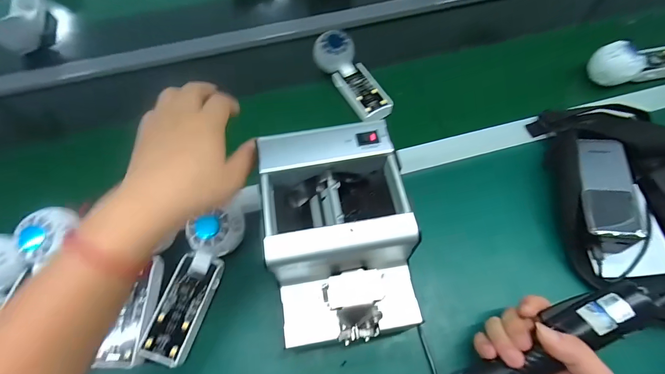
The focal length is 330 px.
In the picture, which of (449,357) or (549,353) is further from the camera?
(449,357)

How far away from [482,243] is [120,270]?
1.263 ft

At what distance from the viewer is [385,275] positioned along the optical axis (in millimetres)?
309

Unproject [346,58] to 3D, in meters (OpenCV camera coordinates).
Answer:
(0.022, -0.207, 0.526)

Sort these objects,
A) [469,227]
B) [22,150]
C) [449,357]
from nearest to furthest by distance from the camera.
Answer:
1. [449,357]
2. [469,227]
3. [22,150]

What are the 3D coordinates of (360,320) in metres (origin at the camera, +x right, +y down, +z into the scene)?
(0.024, 0.117, 0.285)

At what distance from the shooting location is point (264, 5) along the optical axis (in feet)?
3.11

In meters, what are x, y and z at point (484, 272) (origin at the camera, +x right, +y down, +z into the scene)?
(0.182, 0.102, 0.390)

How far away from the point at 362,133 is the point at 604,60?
457mm

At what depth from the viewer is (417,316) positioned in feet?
0.95

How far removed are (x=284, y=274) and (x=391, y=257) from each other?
103 mm

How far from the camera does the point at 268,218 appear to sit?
0.27 m

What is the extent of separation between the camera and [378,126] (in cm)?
30.7

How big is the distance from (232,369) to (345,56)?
46.2cm

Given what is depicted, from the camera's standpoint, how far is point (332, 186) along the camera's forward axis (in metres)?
0.29

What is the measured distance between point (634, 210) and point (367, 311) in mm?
337

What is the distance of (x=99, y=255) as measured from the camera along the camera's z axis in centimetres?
21.1

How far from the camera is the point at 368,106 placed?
19.29 inches

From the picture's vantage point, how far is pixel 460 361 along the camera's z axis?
33.7 cm

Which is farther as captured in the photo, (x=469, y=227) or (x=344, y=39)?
(x=344, y=39)

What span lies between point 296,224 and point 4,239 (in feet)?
1.05

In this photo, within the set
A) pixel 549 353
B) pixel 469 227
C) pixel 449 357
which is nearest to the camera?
pixel 549 353

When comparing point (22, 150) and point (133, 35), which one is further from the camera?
point (22, 150)
